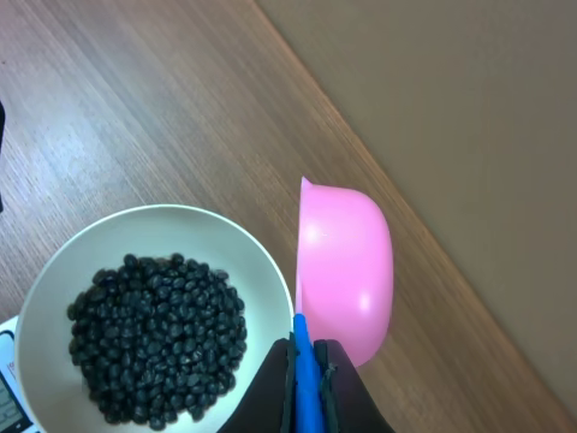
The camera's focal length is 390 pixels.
Prompt: how about the pink scoop @ (x=346, y=271), is it farther than 24 centimetres from the camera
Response: no

Prompt: Checking: how far is the pink scoop @ (x=346, y=271) from the surface at (x=533, y=356)? In cm, please. Round it. Just the number.
Response: 46

Prompt: I'd like to know which is nearer the camera: the surface at (x=337, y=37) or the surface at (x=232, y=264).
Response: surface at (x=232, y=264)

Prompt: Which would the camera see as farther away: the surface at (x=552, y=322) or the surface at (x=143, y=386)?
Response: surface at (x=552, y=322)

Prompt: Say which is nearer to the lens: the surface at (x=82, y=107) or the surface at (x=331, y=140).
Response: surface at (x=82, y=107)

Prompt: how far apart the surface at (x=232, y=264) and the surface at (x=143, y=386)
In cm, please. Round it. Just the number.
Response: 11

Prompt: What's the 3D distance the surface at (x=552, y=322) to the surface at (x=337, y=37)? In cm, please. Round it. Just the number.
Response: 41

Prompt: the camera and the surface at (x=533, y=356) more than 110 centimetres apart?
Response: no

